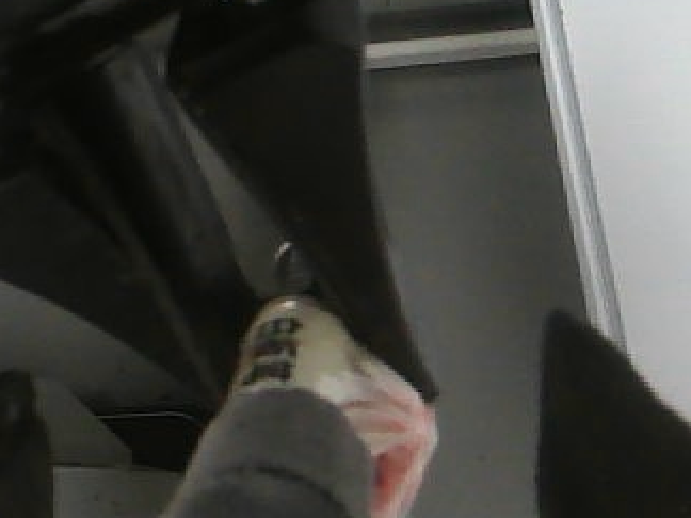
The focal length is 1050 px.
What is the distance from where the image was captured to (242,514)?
0.093 m

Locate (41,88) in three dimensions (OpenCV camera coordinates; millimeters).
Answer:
(-37, -21, 126)

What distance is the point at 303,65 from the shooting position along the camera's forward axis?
0.405 feet

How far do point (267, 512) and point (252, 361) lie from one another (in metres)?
0.056

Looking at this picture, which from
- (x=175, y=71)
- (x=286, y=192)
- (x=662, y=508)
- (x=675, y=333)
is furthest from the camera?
(x=675, y=333)

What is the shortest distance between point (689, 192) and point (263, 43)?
342 millimetres

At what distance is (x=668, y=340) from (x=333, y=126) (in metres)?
0.329

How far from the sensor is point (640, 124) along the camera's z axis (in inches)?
17.87

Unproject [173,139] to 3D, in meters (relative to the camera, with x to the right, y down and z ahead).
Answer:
(-0.024, -0.017, 0.147)

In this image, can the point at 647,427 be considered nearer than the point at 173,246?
Yes

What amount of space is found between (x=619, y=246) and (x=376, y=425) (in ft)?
1.113

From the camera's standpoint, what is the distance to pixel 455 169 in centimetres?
121.7

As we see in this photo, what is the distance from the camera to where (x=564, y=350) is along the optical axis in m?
0.118

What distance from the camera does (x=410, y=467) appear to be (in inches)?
5.62

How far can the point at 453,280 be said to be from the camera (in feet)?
3.848

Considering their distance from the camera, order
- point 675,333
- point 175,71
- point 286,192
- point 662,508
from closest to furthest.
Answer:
point 662,508, point 175,71, point 286,192, point 675,333

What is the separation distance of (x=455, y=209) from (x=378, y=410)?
3.499 ft

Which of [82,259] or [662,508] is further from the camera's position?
[82,259]

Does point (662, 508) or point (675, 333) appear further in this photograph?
point (675, 333)

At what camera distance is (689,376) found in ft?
1.388

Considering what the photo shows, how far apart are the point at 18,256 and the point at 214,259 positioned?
2.8 cm

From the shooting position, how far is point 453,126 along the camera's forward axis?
123.6cm

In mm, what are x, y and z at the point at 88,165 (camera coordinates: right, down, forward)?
(-32, -12, 131)
